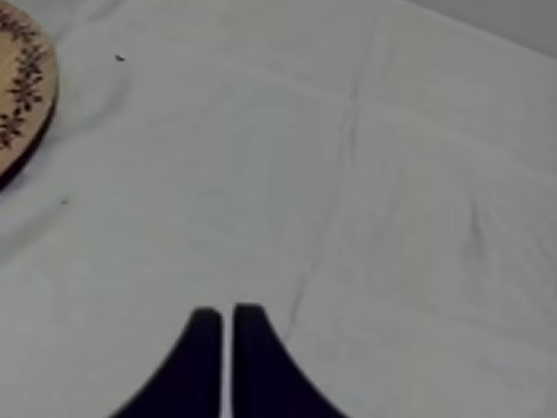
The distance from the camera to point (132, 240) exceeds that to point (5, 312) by 0.049 m.
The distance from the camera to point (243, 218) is 0.347 m.
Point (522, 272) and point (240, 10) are 0.308 m apart.
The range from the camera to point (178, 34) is 0.454 m.
